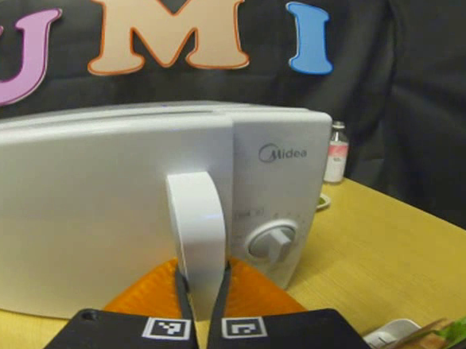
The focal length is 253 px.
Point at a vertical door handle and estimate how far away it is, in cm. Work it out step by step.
Position in the image: (196, 229)
Edges: (177, 247), (226, 240)
Size in the image = √((226 − 177)² + (247 − 240)²) = 49 px
Real size ≈ 2.2 cm
Depth = focal length × real size / size in the image = 253 × 2.2 / 49 = 11.4 cm
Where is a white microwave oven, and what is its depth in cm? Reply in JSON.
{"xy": [56, 213], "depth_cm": 12.0}
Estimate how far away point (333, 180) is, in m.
0.557
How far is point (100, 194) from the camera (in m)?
0.121
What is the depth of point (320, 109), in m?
0.587
